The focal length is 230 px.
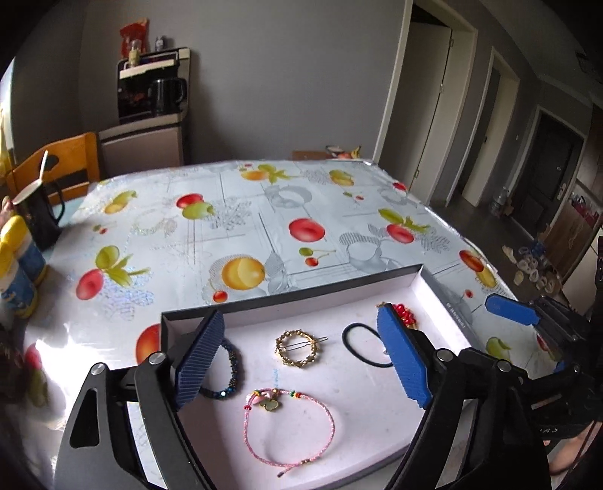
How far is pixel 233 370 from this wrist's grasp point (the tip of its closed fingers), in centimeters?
10.2

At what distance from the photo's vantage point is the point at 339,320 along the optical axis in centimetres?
23.4

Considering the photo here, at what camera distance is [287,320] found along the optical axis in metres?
0.225

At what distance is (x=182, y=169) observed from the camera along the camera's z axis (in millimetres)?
464

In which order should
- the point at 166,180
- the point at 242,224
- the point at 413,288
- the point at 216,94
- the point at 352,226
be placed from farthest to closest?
the point at 216,94 → the point at 166,180 → the point at 352,226 → the point at 242,224 → the point at 413,288

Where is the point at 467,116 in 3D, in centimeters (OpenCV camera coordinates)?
(158.7, -127.7, 152.8)

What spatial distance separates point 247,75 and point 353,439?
140.6cm

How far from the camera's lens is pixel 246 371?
0.593 feet

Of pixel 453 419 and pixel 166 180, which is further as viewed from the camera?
pixel 166 180

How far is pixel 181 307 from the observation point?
22.2cm

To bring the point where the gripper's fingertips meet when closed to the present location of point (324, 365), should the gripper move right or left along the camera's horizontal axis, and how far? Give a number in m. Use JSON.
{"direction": "right", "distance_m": 0.021}

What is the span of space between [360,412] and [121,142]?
1113 millimetres

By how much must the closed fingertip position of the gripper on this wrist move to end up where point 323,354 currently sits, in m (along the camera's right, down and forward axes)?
(0.020, 0.064, 0.072)

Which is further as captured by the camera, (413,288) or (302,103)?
(302,103)

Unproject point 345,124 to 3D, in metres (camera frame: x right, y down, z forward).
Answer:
(0.286, -0.822, 1.351)

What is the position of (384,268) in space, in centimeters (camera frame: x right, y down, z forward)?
(11.4, 2.7, 30.6)

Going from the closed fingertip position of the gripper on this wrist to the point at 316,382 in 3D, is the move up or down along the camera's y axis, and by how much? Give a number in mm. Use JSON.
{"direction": "down", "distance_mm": 83}

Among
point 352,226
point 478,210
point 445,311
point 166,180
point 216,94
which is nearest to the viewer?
point 445,311

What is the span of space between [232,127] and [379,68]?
3.366ft

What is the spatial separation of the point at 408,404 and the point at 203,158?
1410 millimetres

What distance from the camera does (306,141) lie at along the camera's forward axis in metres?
1.357

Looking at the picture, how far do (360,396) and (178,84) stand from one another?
131.1 centimetres

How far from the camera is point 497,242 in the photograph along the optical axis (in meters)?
1.898

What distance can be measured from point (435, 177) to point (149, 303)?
8.077 feet

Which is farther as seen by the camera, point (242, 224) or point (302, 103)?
point (302, 103)

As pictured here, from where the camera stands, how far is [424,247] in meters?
0.355

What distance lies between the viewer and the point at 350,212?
406 mm
